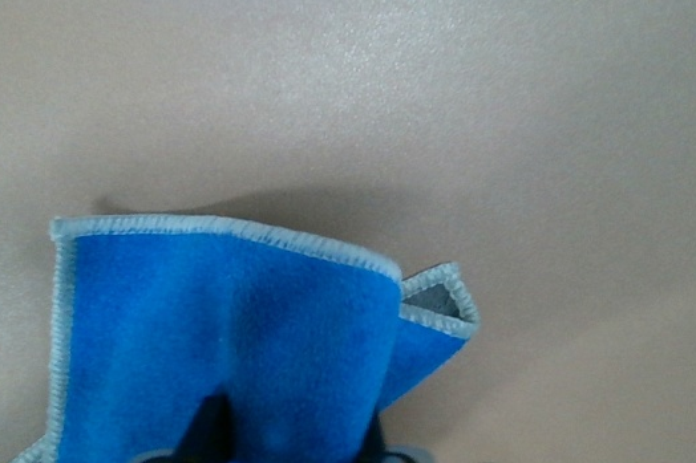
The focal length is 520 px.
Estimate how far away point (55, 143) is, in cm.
16.3
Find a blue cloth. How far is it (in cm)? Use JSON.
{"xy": [178, 309], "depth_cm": 15.3}
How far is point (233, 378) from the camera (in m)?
0.14
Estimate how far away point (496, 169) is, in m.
0.17
